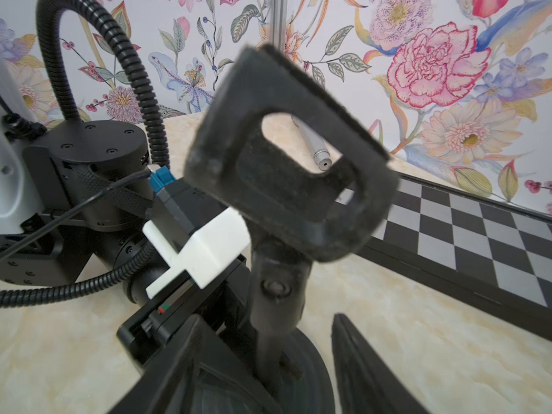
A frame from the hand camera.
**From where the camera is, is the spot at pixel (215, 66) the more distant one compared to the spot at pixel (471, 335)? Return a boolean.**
true

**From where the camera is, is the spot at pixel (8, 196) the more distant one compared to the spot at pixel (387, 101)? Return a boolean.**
false

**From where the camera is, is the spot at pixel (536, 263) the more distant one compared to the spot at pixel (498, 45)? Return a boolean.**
false

